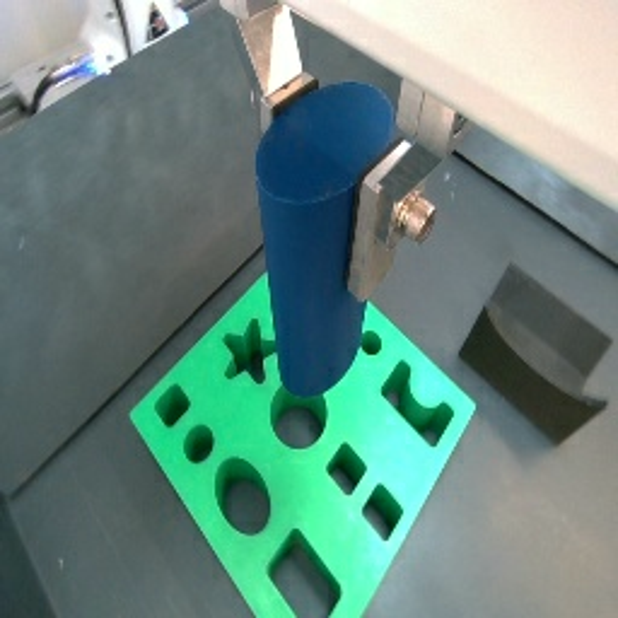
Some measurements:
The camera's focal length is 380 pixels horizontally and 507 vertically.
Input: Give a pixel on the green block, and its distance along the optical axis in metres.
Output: (199,411), 0.352 metres
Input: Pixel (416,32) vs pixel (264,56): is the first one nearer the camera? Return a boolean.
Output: True
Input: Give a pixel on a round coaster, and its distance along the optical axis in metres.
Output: I can't spot any round coaster.
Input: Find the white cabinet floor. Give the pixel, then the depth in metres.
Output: No white cabinet floor in view, so I can't say.
